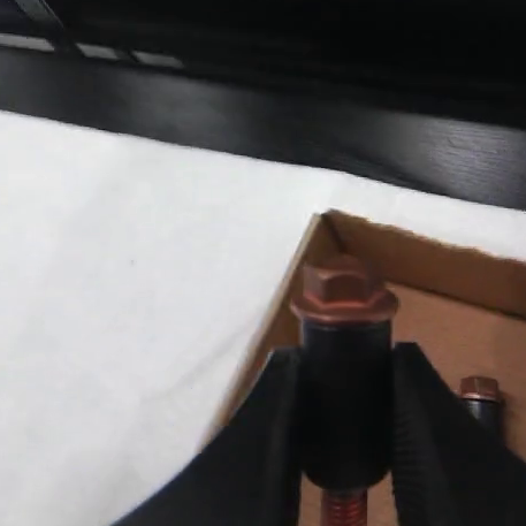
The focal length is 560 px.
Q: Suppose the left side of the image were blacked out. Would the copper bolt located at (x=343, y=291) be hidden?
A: no
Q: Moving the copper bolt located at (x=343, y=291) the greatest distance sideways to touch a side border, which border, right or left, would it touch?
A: left
